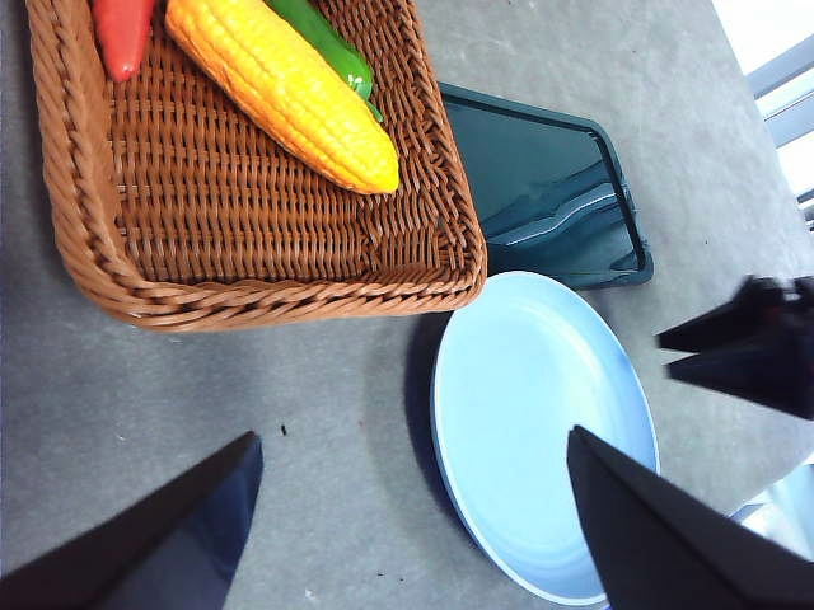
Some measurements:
Q1. To place a cup beside the red-orange carrot on the side away from the corn, should it go left or right of the red-orange carrot in the image?
A) left B) right
A1. A

Q2. Taking horizontal pixel position as a number rising toward the right, does the corn score higher than the red-orange carrot?
A) yes B) no
A2. A

Q3. Splitting the photo down the middle, which half would be safe to throw away if the part of the basket near (255, 290) is needed, right or left?
A) left B) right
A3. B

